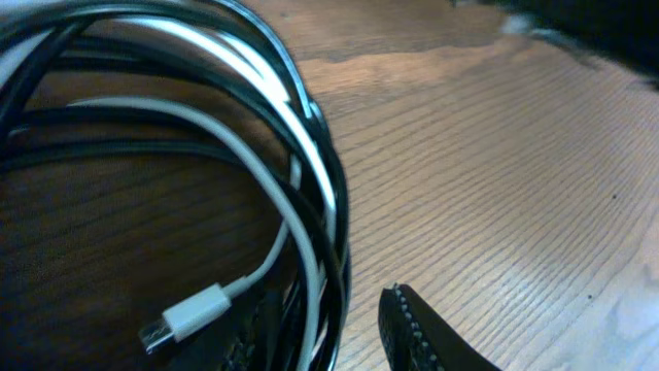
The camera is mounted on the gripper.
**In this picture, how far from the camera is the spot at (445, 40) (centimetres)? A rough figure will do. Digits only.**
17

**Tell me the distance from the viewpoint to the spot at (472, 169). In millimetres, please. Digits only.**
170

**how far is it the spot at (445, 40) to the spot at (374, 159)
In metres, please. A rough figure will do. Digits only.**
0.08

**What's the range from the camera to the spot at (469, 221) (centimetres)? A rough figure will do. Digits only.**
17

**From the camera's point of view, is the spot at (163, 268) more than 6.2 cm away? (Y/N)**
Y.

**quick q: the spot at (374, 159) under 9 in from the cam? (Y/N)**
Y.

